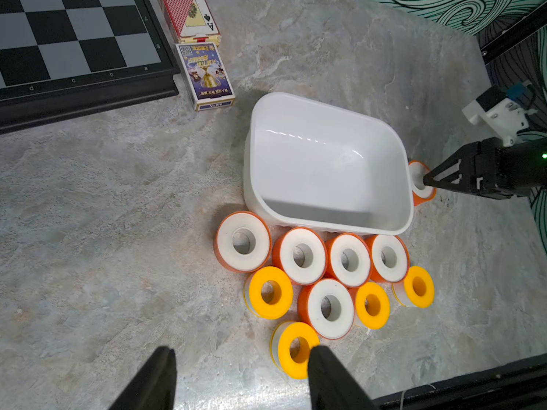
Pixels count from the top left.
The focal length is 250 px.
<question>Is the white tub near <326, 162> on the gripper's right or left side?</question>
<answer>Right.</answer>
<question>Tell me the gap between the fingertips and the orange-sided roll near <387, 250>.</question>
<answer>358 millimeters.</answer>
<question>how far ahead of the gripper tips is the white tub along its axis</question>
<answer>329 millimeters.</answer>
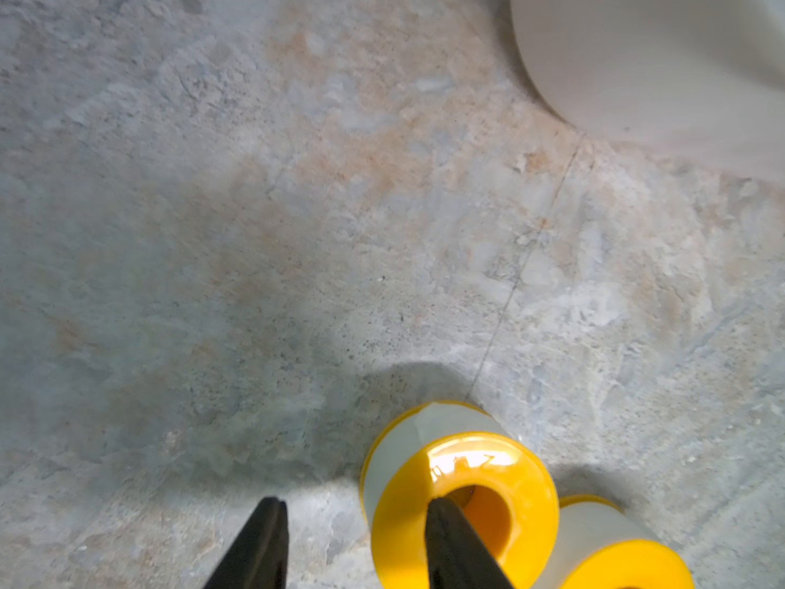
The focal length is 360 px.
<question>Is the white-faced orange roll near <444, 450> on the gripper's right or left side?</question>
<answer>Right.</answer>
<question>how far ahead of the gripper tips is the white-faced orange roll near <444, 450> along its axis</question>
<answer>6 millimeters.</answer>
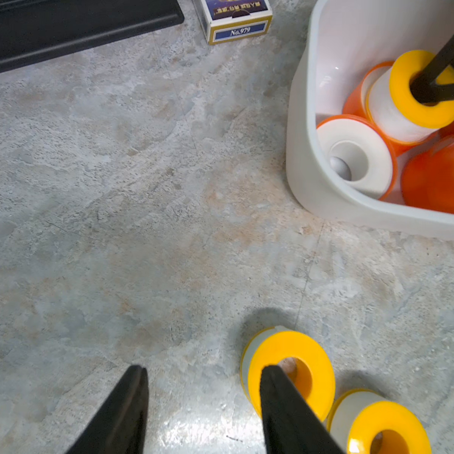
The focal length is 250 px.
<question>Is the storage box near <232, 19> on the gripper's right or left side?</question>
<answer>Right.</answer>
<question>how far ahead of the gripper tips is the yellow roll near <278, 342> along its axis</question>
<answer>61 millimeters.</answer>
